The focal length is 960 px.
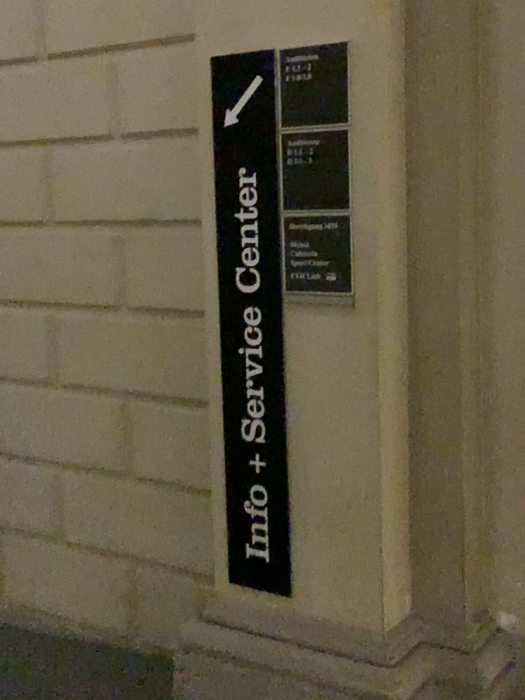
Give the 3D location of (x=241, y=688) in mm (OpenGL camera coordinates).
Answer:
(-57, -923, -2740)

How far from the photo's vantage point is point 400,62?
246 centimetres

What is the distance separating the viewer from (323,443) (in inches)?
101

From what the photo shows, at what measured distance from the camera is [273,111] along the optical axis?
8.28 feet

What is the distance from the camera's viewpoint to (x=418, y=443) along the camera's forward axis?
8.74 ft

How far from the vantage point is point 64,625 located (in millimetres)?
3502

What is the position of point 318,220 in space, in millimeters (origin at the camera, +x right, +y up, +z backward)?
(146, 335, -2480)

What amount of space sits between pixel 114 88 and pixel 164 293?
0.67 metres

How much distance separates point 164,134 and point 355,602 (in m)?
1.47

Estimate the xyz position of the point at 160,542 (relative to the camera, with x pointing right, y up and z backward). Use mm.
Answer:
(-331, -619, -3178)

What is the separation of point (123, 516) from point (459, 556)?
1.14 m

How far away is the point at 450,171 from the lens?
2551mm

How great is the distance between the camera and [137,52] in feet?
9.67

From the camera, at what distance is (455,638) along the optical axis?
270cm

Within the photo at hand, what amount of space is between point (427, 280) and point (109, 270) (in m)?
1.09

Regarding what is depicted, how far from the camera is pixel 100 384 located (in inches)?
127
